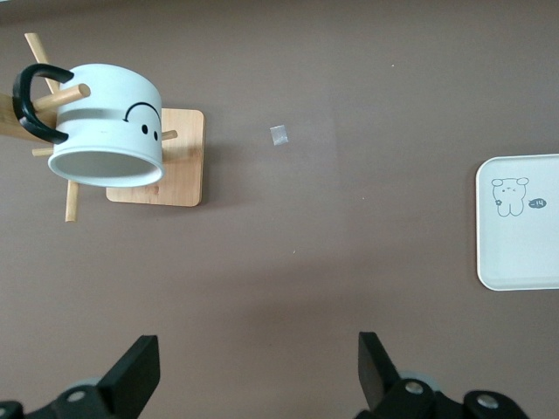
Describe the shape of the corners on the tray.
Smoothly rounded

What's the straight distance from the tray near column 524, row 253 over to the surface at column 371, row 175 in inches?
around 11.2 inches

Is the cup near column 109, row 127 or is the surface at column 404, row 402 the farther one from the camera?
the cup near column 109, row 127

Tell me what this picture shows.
A white mug with a black handle and a simple face hangs on a wooden stand, with a white tray on the right and two black gripper fingers at the bottom, over a brownish-grey surface.

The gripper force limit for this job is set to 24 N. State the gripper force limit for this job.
The gripper force limit is 24 N.

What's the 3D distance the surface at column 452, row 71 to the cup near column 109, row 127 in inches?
around 20.6 inches

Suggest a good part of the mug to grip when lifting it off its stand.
Its curved handle

